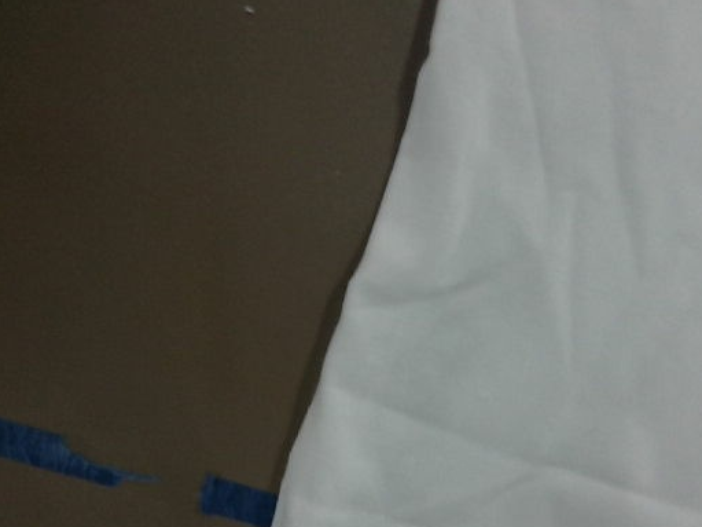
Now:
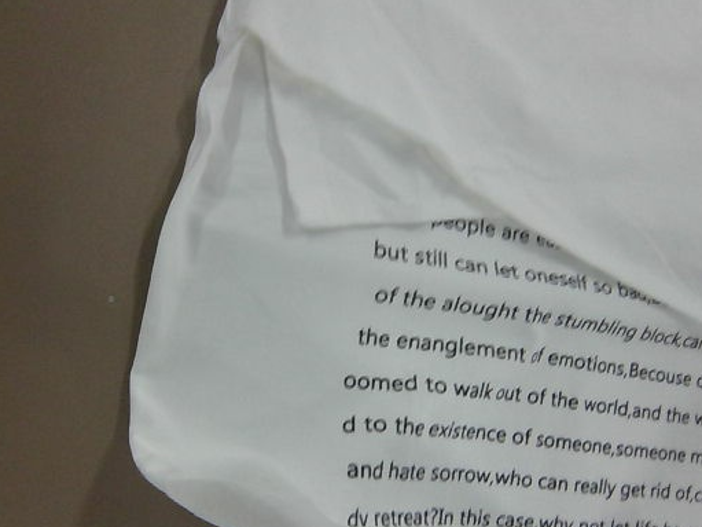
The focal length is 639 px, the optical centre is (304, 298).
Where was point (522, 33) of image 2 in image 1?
out of view
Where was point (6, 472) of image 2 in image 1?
[49, 304]
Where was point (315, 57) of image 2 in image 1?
out of view
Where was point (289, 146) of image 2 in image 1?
out of view
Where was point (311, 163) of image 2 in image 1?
out of view
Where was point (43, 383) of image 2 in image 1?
[122, 151]
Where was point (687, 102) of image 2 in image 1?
out of view
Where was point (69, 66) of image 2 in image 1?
out of view
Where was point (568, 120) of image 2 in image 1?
out of view
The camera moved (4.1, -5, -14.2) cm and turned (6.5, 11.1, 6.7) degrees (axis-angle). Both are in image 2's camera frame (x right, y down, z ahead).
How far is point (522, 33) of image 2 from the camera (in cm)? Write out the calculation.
Match in image 1: out of view, so can't triangulate
Depth ≈ 34.0 cm
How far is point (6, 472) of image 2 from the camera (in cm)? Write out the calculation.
Match in image 1: (49, 304)
Lens distortion: small
Without the rotation = (49, 304) rotated by (-6.5, -11.1, -6.7) degrees = (-105, 423)
Disparity in x = -105 - 6 = -111 px
Pixels from centre = -105 - 304 = -409 px
Depth = (focal length × move right - pixels from centre × move ahead) / disparity = (639 × 4.1 - (-409) × (-14.2)) / (-111) = (2619.9 - 5807.8) / (-111) = -3187.9 / (-111) = 28.7 cm
